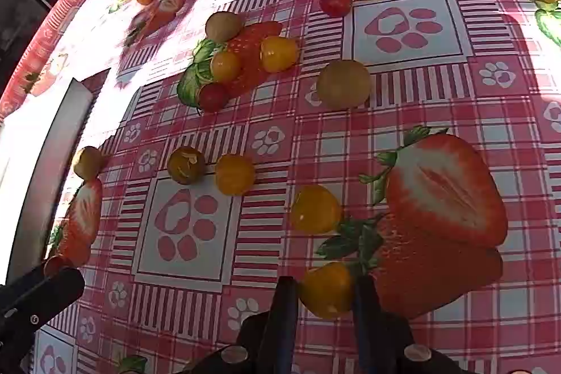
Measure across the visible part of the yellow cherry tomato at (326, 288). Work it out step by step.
Physical size ≈ 2.0 cm
Edge pixels: (319, 266), (336, 319)
Apparent size = √((336 − 319)² + (319 − 266)²) = 56 px
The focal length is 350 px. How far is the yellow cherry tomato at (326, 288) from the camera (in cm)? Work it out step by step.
Distance from the camera = focal length × physical size / apparent size = 350 × 2.0 / 56 = 12.5 cm
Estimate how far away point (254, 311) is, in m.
0.154
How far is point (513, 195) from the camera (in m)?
0.136
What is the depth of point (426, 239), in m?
0.142
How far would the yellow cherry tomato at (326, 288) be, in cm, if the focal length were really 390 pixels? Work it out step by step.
Distance from the camera = focal length × physical size / apparent size = 390 × 2.0 / 56 = 13.9 cm
